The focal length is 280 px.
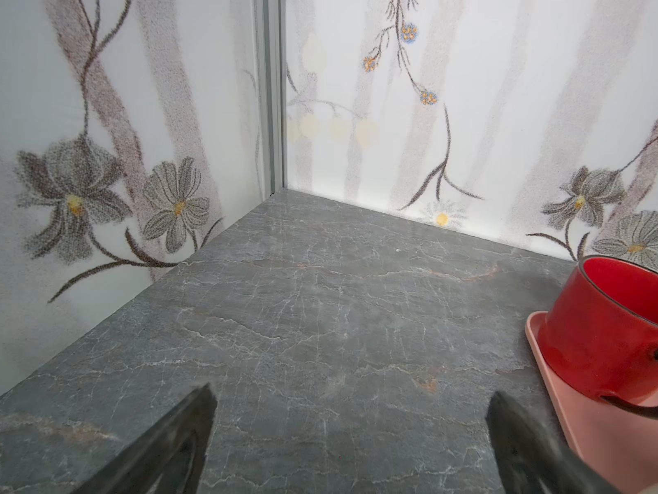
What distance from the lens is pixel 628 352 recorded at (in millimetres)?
179

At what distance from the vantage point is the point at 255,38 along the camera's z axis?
410 mm

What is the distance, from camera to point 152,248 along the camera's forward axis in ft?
1.122

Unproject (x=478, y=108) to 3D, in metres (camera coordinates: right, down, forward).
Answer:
(0.219, -0.189, 0.384)

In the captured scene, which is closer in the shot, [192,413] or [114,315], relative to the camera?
[192,413]

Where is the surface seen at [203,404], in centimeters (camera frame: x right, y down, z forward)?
(-4.0, 4.7, 9.2)

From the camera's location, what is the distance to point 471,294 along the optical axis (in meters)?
0.311

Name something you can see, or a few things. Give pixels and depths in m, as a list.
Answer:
- red mug [621, 334]: 0.179 m

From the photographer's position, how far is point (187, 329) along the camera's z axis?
25.4 cm

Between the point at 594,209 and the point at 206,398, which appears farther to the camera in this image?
the point at 594,209

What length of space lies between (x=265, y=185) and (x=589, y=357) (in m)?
0.488

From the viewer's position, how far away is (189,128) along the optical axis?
35.0 cm

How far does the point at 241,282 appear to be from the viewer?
0.306m

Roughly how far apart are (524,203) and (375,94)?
286 millimetres

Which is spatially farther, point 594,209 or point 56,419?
point 594,209

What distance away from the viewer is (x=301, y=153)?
1.670ft

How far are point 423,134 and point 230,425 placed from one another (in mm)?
423

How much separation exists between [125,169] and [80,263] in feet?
0.302
